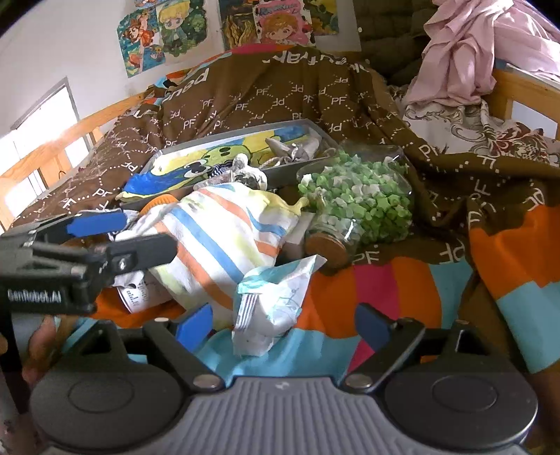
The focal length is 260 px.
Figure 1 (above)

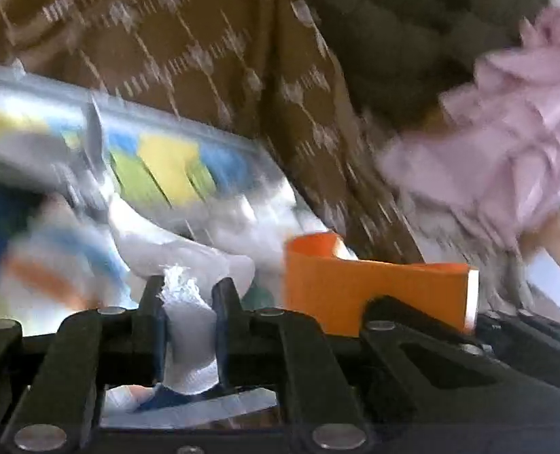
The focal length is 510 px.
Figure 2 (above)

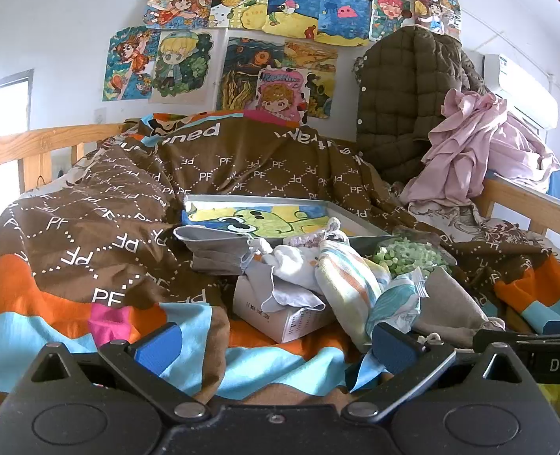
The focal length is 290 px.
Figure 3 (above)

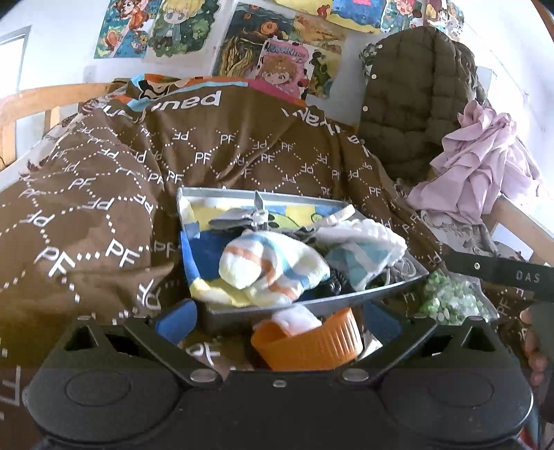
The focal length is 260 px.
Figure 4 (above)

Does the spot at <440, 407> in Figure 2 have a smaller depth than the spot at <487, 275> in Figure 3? yep
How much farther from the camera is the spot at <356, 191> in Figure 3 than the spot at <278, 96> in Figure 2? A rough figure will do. 0.16 m
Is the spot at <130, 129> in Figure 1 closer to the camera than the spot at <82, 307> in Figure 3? nope
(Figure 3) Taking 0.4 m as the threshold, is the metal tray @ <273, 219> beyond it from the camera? yep
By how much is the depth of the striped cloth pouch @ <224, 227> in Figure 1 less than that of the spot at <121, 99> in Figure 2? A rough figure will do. 0.19 m
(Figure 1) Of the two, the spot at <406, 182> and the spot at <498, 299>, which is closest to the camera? the spot at <498, 299>
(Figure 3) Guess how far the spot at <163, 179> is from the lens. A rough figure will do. 0.66 m
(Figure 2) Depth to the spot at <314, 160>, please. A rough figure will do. 0.54 m
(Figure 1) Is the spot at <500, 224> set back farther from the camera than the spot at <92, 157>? nope
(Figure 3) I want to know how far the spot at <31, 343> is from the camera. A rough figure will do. 0.14 m
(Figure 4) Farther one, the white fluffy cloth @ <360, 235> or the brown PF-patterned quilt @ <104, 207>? the white fluffy cloth
